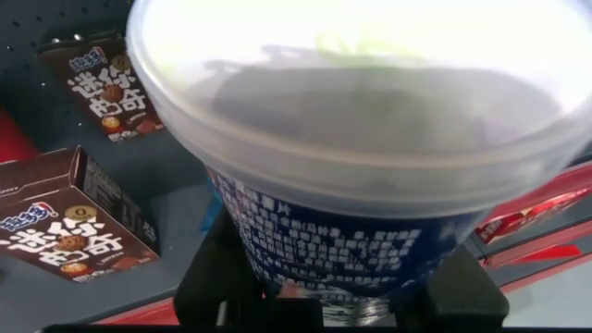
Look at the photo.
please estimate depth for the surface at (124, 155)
427 mm

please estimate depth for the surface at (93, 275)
317 mm

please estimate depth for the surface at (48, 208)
223 mm

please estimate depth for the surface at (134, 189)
392 mm

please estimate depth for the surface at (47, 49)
332 mm

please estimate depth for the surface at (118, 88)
382 mm

